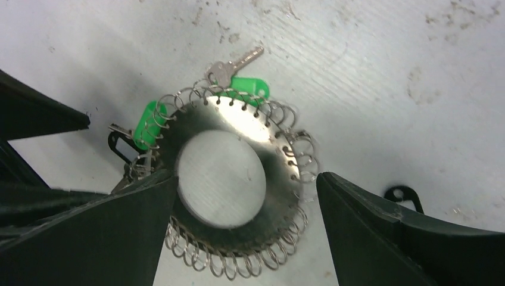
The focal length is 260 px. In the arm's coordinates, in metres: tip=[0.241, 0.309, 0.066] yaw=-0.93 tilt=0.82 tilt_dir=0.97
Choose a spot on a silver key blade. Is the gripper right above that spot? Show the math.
Silver key blade: pixel (253, 55)
Going straight down, the gripper lands at: (272, 157)
Offset right in the image ≈ -0.016 m
Offset up in the image ≈ 0.081 m
Image right, in the arm's axes = (cos(yaw), sin(yaw)) = (cos(-0.93), sin(-0.93)) = (0.598, -0.802)
Image up, in the arm's axes = (-sin(yaw), cos(yaw)) = (0.802, 0.598)
Move = offset right × image right + offset up × image up = -0.016 × (0.598, -0.802) + 0.081 × (0.802, 0.598) = (0.055, 0.061) m
Goal = tip + move = (0.241, 0.309) + (0.055, 0.061) = (0.296, 0.370) m
Length of the move = √(0.055² + 0.061²) = 0.082 m
Lined up (within 0.02 m)? 0.082 ≥ 0.02, so no
